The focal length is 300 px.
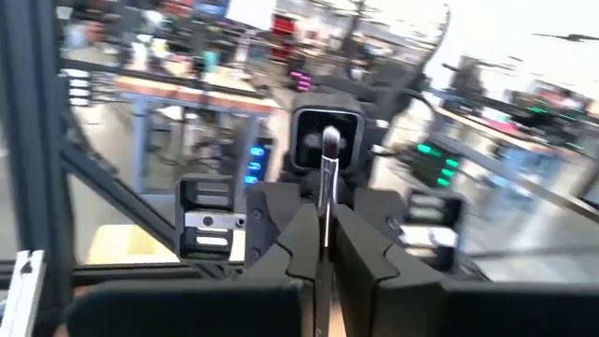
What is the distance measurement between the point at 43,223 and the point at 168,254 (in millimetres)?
206

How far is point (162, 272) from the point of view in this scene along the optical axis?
0.436m

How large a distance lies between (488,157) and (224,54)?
9.450ft

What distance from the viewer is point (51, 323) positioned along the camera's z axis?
349 millimetres

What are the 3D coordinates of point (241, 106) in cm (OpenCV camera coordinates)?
(-29.7, -31.4, 159.1)

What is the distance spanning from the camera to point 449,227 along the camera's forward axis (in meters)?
0.207

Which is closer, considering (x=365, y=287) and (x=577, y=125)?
(x=365, y=287)

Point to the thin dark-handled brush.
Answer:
(327, 178)

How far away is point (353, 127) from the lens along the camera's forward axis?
198 millimetres

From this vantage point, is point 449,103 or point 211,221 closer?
point 211,221

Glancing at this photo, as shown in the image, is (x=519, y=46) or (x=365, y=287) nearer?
(x=365, y=287)

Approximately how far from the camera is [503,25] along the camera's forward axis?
139.94 inches

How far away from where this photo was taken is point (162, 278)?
43.3cm

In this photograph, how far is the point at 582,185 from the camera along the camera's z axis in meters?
3.929

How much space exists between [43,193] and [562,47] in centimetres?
444.4

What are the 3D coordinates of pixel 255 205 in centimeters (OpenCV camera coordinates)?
(-2.5, 2.3, 17.8)

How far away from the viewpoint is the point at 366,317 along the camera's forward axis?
6.7 cm

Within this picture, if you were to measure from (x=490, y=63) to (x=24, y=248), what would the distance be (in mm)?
4468
